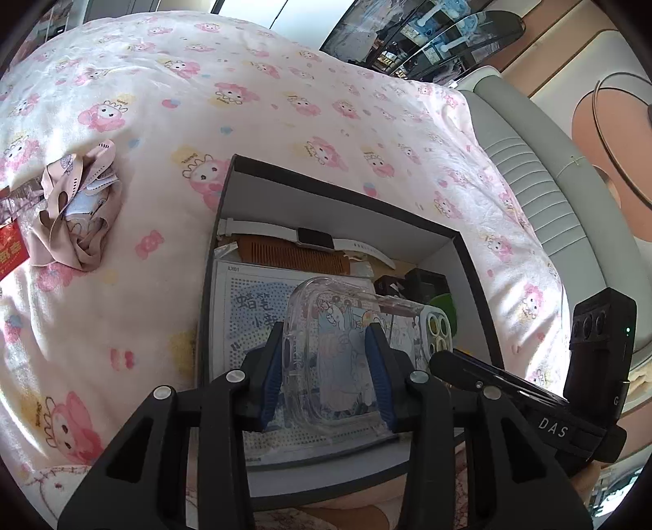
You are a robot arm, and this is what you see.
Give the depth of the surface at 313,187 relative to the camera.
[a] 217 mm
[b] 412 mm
[a]
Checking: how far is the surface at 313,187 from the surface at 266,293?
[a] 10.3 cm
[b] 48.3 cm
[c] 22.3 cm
[a]
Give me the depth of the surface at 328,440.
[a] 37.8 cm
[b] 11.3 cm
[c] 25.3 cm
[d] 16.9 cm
[d]
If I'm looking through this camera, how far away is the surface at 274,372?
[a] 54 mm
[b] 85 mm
[b]
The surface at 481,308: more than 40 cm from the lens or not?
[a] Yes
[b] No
[b]
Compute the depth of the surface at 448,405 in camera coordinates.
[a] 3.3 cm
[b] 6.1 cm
[b]
